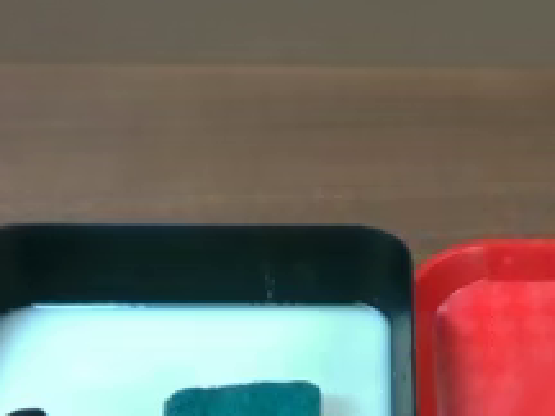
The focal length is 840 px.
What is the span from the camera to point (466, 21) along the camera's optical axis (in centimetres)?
58.5

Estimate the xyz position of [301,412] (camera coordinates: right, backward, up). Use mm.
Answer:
(10, -295, -69)

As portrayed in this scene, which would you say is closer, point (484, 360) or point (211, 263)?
point (484, 360)

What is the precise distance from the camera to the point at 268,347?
362 millimetres

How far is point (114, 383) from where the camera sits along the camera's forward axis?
355 millimetres

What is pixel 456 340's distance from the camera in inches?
14.08

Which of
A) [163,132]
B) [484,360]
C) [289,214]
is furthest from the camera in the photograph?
[163,132]

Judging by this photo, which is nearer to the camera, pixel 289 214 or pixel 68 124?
pixel 289 214

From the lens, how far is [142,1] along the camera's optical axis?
0.607 m

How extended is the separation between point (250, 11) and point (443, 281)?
0.294 metres

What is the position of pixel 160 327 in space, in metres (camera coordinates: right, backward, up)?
(-0.046, -0.380, -0.050)

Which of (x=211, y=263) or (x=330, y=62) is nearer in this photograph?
(x=211, y=263)

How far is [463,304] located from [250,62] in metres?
0.306

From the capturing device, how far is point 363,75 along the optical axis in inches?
23.64

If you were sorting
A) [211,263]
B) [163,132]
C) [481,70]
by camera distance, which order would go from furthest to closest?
[481,70] → [163,132] → [211,263]

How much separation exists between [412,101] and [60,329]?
0.279m

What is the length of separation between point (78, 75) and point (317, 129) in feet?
0.608

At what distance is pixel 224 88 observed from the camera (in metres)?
0.589

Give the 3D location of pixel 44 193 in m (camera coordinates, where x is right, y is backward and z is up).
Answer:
(-0.120, -0.490, 0.009)

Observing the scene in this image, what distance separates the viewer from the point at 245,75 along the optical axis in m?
0.609

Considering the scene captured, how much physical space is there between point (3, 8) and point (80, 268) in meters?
0.303

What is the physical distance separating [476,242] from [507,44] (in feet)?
0.752

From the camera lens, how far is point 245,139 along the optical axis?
528 mm
